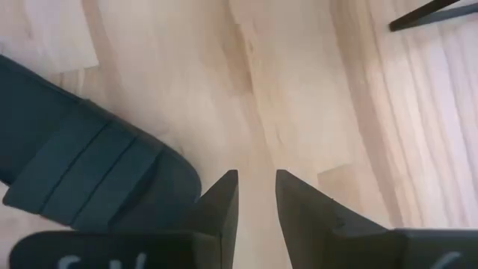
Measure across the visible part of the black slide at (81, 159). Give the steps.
Physical size ≈ 8.4 cm
Edge pixels: (50, 219), (106, 112)
Size in pixels = √((106 − 50)² + (219 − 112)²) = 121 px
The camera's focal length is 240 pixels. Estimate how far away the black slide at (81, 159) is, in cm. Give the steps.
Depth = focal length × physical size ÷ size in pixels = 240 × 8.4 ÷ 121 = 16.7 cm
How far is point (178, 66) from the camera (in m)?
0.239
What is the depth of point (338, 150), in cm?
27.0
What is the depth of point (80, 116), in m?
0.169
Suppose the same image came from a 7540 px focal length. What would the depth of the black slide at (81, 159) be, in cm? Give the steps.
Depth = focal length × physical size ÷ size in pixels = 7540 × 8.4 ÷ 121 = 523.4 cm
